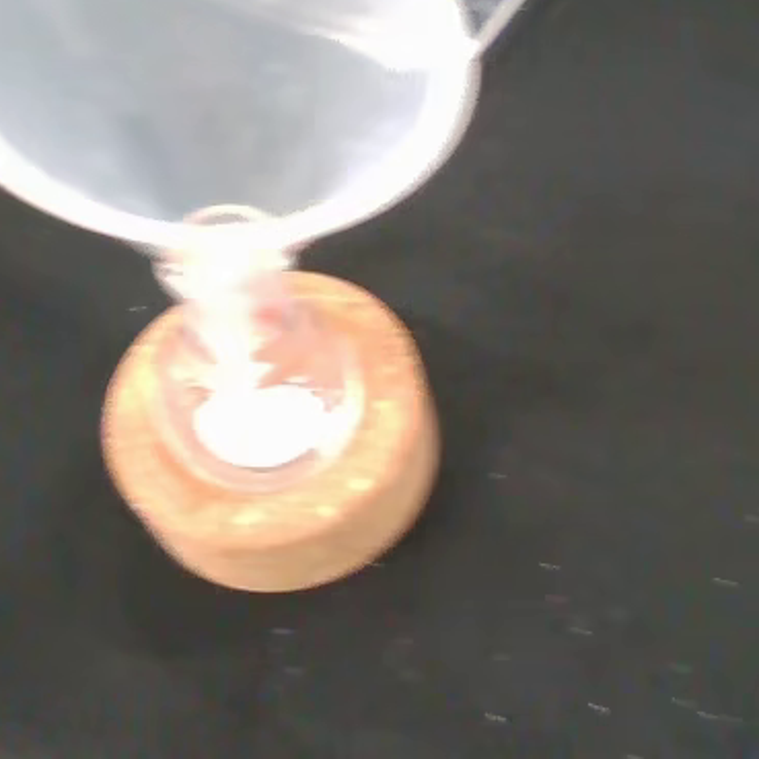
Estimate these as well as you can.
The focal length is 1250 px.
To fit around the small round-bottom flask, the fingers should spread 83 millimeters.
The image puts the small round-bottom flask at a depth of 294 millimeters.
